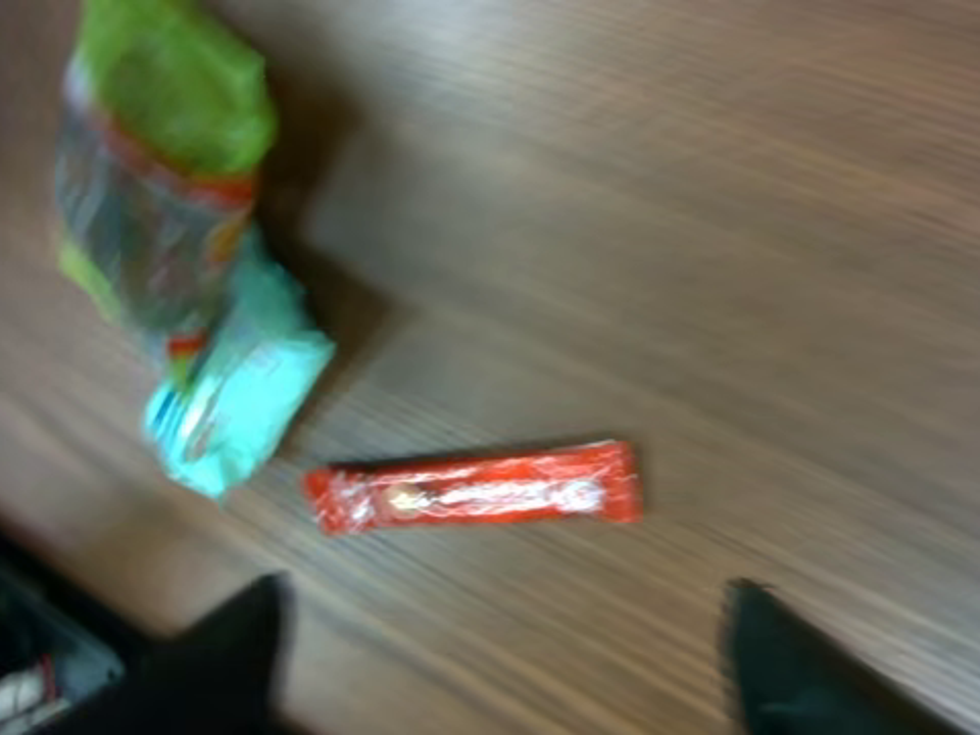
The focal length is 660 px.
The TCP must translate sideways to align with the teal packet at pixel (215, 425), by 12.8cm left.
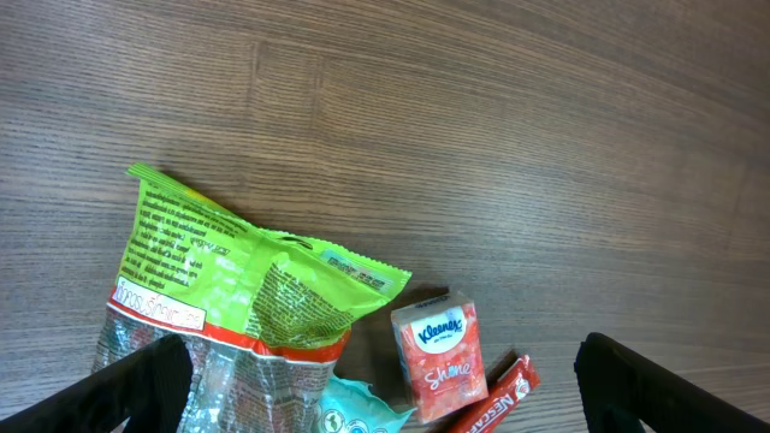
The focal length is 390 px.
The TCP must translate sideways to align with the green packet at pixel (260, 289), by 5.9cm left.
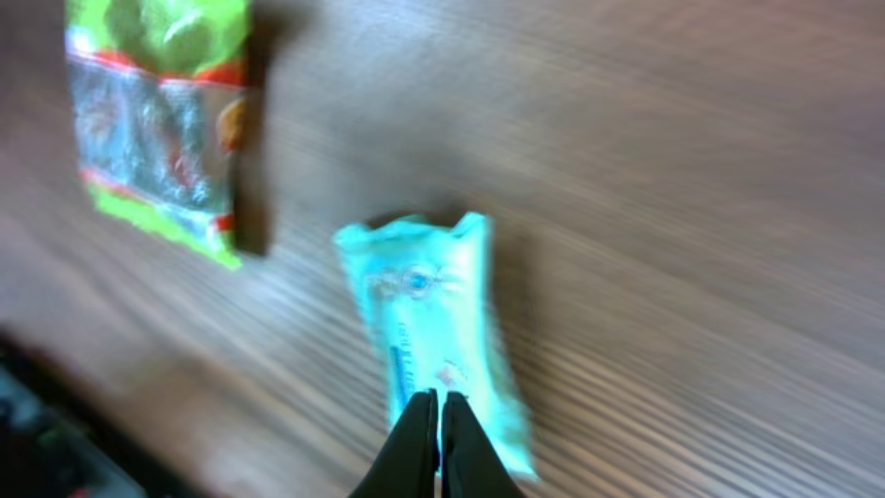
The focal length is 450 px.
The TCP must translate sideways to align with the teal packet at pixel (416, 263), by 0.9cm left.
